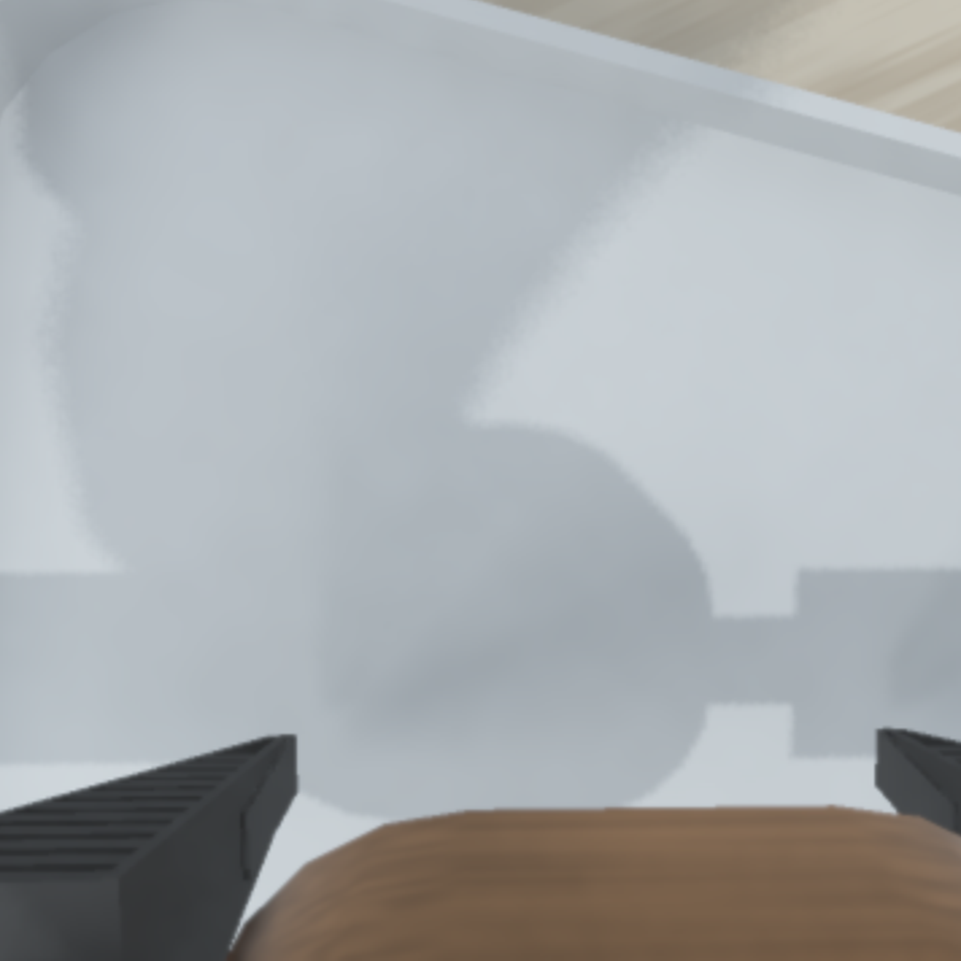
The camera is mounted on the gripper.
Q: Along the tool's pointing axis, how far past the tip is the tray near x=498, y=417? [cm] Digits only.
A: 0.8
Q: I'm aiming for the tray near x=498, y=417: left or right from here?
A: left
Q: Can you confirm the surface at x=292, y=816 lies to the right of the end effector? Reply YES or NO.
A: NO
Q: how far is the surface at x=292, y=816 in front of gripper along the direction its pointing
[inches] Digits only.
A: 0.4
